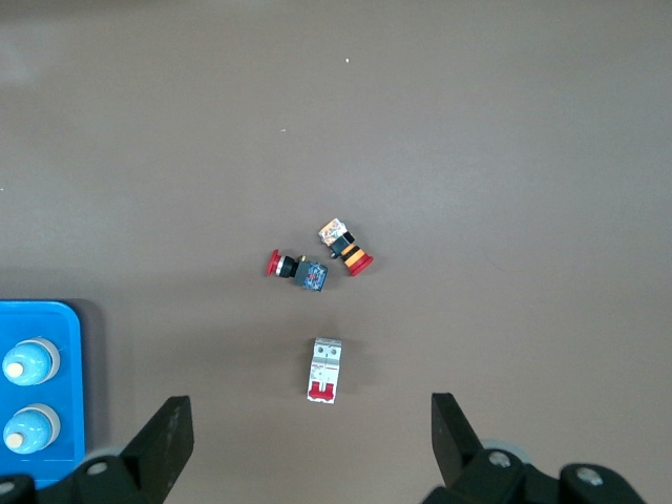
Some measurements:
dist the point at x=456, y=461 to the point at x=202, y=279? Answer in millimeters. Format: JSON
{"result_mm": 506}
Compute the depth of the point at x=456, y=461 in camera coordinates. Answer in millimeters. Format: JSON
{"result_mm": 117}
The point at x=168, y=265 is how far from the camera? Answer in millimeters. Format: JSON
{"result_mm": 569}
